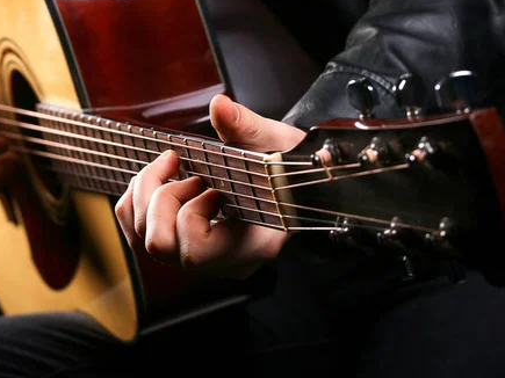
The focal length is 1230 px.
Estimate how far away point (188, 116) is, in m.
0.80
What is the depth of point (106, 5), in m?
0.83
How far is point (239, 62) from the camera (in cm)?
82.4
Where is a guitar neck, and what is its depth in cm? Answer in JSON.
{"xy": [134, 151], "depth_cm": 73.1}
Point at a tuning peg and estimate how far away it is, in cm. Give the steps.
Position in the image: (457, 91)
Endpoints: (438, 102), (477, 80)
Apparent size = √((477 - 438)² + (102 - 80)²) = 45 px
True size ≈ 2.0 cm
Distance = focal length × true size / apparent size = 1230 × 2.0 / 45 = 54.7 cm
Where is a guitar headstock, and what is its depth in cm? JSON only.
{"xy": [412, 182], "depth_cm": 57.8}
